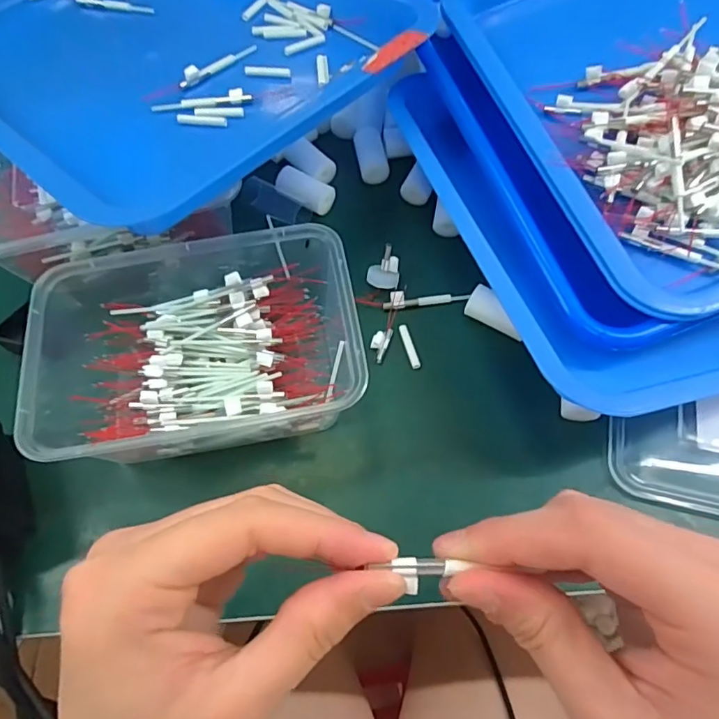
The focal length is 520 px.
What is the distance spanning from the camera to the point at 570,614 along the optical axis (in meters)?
0.137

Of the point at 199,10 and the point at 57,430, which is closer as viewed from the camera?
the point at 57,430

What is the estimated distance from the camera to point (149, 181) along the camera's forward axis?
0.288m

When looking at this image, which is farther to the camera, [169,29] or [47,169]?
[169,29]

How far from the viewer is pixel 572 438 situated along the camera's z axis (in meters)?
0.292

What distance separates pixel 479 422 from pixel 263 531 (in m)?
0.194

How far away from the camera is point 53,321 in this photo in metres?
0.292

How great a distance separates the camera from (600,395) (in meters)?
0.247

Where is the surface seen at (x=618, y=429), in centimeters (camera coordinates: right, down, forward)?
(14.6, 4.2, 28.9)

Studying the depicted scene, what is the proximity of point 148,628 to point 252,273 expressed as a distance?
229mm

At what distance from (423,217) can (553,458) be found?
0.190 metres

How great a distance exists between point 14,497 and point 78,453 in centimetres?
7.7

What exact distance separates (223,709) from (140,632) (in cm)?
2.9

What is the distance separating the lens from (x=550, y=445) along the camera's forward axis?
0.962ft

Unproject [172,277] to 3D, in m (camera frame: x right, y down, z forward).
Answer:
(-0.116, -0.049, 0.326)

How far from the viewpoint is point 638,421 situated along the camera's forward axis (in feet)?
0.951

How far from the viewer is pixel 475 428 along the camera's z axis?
0.299 metres

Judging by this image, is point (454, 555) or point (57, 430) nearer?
point (454, 555)

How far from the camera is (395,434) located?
0.997ft

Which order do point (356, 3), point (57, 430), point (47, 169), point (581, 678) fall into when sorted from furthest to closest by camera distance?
point (356, 3) → point (57, 430) → point (47, 169) → point (581, 678)

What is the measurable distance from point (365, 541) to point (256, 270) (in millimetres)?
217

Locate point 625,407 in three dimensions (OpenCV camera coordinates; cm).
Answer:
(12.5, 2.4, 24.1)

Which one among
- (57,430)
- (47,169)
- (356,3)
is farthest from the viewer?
(356,3)
